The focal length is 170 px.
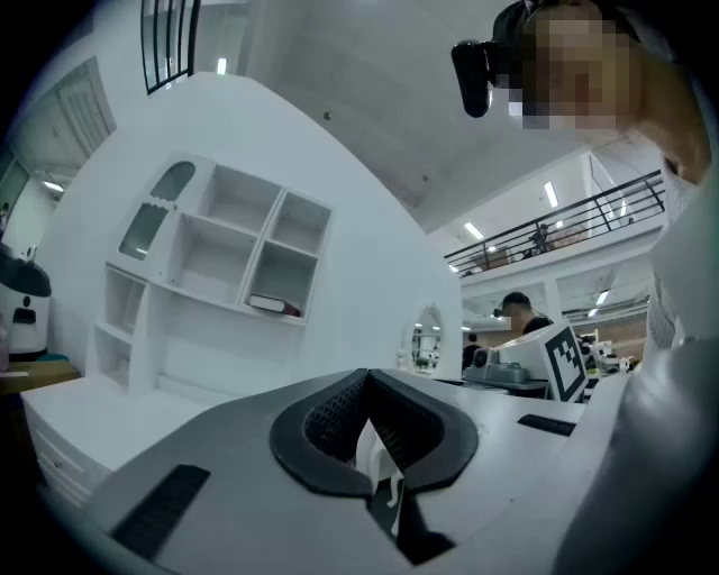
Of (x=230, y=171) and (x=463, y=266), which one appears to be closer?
(x=230, y=171)

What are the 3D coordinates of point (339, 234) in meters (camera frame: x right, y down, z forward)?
(-0.165, -0.376, 1.175)

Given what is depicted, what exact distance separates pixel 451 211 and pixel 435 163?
1.252 meters

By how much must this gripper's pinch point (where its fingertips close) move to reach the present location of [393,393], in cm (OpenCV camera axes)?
(0.8, 0.4, -2.8)

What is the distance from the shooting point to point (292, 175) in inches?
41.87

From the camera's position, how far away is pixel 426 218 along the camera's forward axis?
166.19 inches

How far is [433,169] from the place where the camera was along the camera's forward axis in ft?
11.639

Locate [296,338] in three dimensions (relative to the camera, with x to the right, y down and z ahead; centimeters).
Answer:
(-37.7, 29.2, 89.8)

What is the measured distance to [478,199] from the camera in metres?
3.036

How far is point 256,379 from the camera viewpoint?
74.3cm

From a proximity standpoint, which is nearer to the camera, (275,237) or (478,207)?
(275,237)

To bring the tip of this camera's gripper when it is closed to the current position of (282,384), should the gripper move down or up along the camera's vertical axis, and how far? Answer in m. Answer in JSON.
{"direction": "down", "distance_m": 0.481}

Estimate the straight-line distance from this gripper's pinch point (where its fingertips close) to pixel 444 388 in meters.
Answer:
0.048

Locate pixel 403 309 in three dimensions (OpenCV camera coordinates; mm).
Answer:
(329, 183, 1345)

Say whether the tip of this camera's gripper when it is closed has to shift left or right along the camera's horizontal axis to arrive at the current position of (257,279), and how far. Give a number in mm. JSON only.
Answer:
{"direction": "left", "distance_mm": 564}

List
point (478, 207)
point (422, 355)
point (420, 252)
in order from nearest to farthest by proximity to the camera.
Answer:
point (422, 355)
point (420, 252)
point (478, 207)

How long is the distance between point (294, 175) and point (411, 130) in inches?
133.03

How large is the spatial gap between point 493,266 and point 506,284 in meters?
0.621

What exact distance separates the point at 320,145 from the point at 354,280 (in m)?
1.285

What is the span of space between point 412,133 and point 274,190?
12.315 ft

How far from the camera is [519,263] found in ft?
8.165

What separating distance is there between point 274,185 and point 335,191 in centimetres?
57.7

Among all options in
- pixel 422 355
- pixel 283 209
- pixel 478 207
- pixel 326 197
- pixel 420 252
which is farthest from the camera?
pixel 478 207

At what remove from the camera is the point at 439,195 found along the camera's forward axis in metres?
3.863

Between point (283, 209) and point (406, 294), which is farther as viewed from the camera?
point (406, 294)

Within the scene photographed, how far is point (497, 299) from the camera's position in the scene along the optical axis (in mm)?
3240

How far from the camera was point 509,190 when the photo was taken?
2.647 metres
